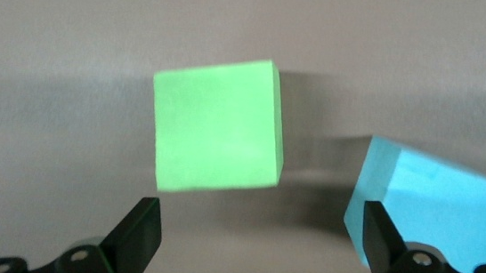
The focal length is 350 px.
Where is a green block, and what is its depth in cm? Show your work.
Location: (216, 112)
Endpoints: (215, 66), (220, 188)
Size in the image = √((220 − 215)² + (188 − 66)²) = 122 px
True size ≈ 5.9 cm
Depth = focal length × true size / size in the image = 350 × 5.9 / 122 = 16.9 cm
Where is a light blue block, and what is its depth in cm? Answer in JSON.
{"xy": [442, 205], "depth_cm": 16.1}
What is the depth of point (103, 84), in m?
0.231
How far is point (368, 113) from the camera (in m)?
0.222
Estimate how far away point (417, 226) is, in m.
0.161
